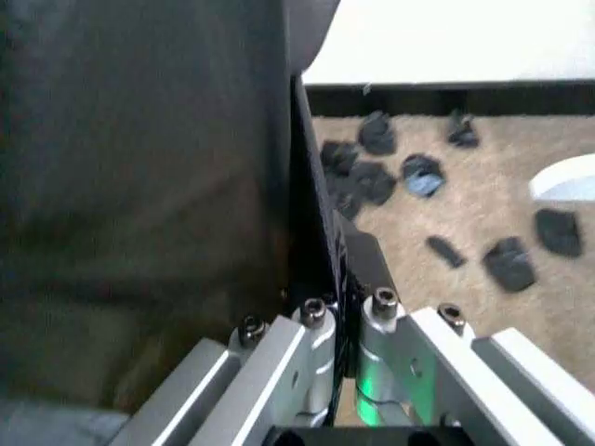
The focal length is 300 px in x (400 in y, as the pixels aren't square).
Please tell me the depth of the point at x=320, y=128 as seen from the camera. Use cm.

About 54.1 cm from the camera.

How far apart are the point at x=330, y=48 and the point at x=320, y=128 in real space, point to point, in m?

Around 0.106 m.

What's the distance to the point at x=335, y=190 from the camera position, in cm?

The point at x=335, y=190 sits about 47.4 cm away.

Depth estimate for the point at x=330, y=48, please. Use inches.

Around 18.5 in.

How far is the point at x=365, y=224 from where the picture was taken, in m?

Looks like 0.439 m.

